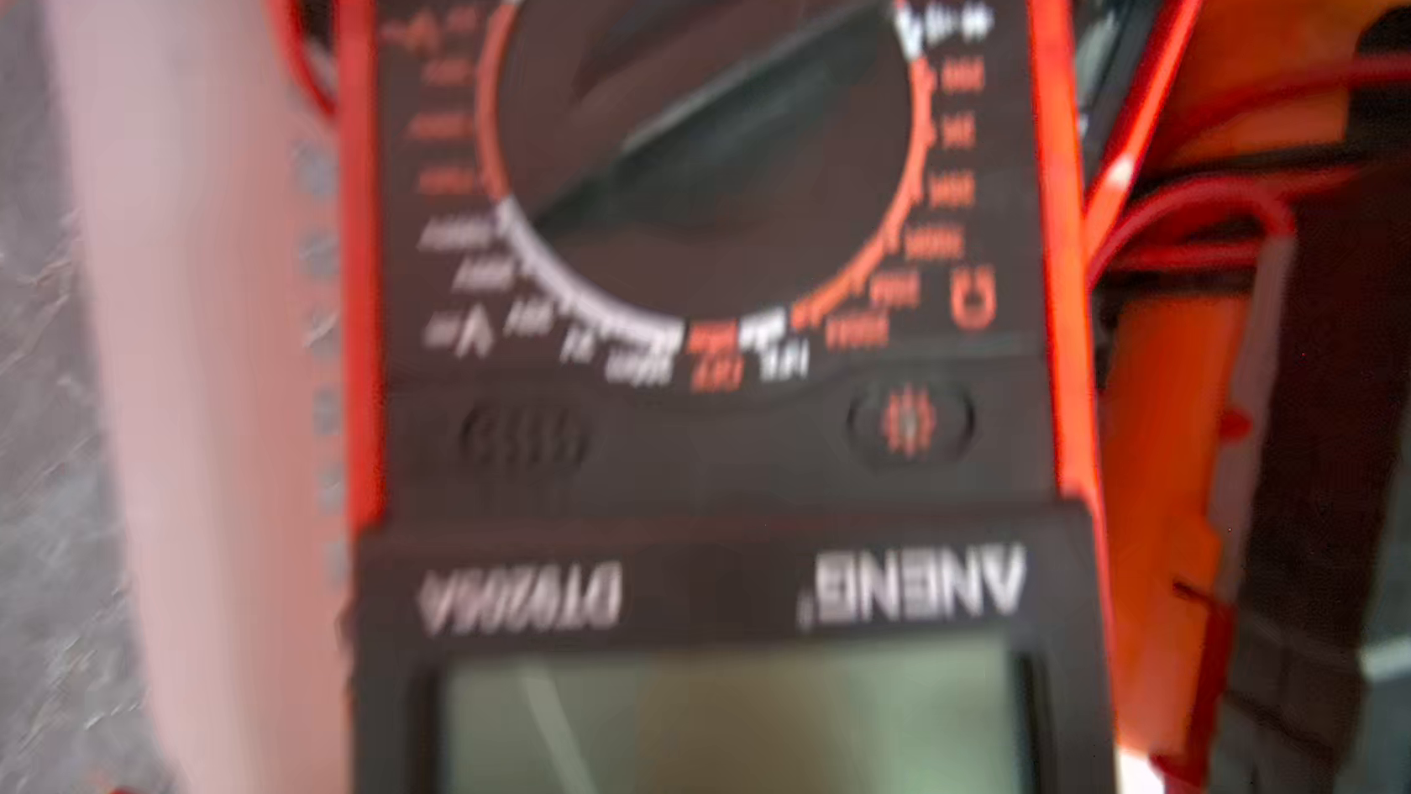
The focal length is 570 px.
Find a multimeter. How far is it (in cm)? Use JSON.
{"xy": [661, 165], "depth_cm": 6.2}
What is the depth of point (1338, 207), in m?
0.081
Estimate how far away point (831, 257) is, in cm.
6.0
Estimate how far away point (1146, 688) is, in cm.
10.6
